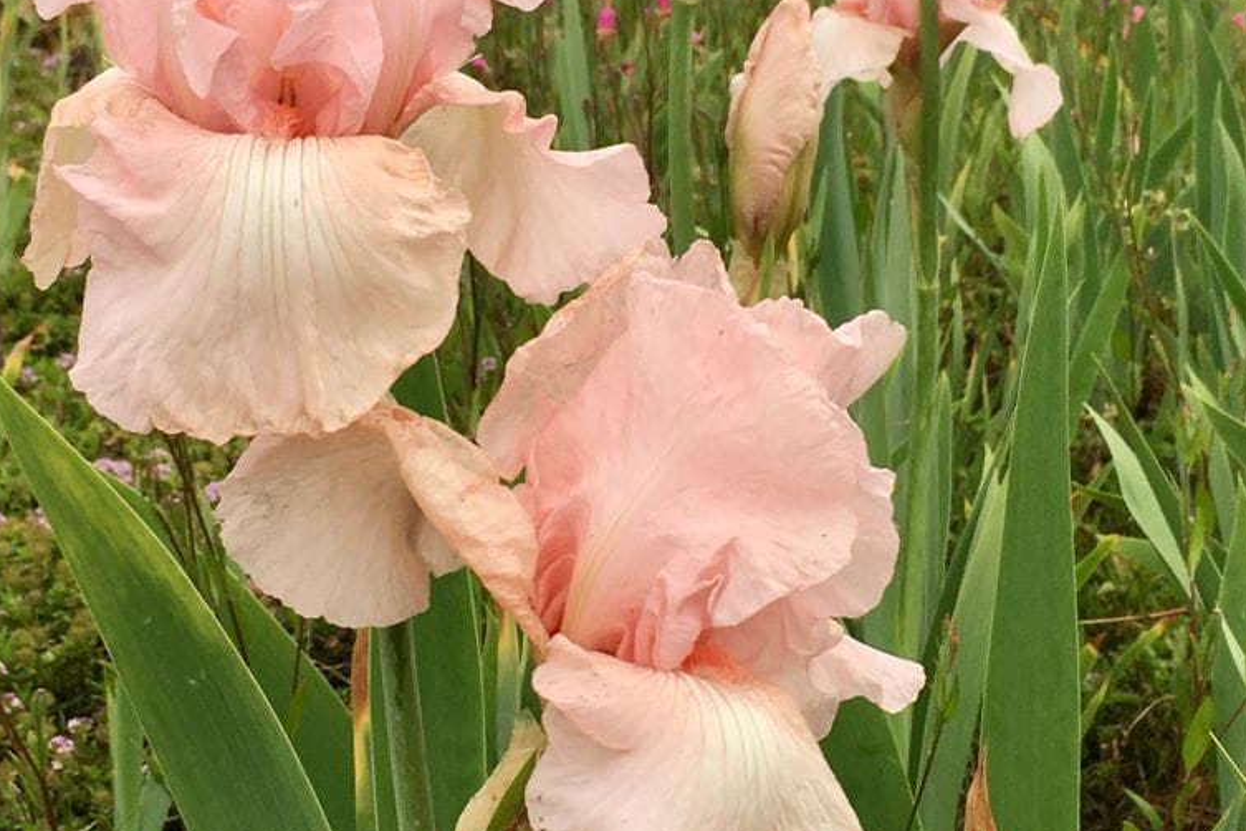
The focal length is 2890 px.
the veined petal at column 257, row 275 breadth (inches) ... 3.0
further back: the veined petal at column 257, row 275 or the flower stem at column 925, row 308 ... flower stem
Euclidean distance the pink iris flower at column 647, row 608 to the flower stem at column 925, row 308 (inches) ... 17.3
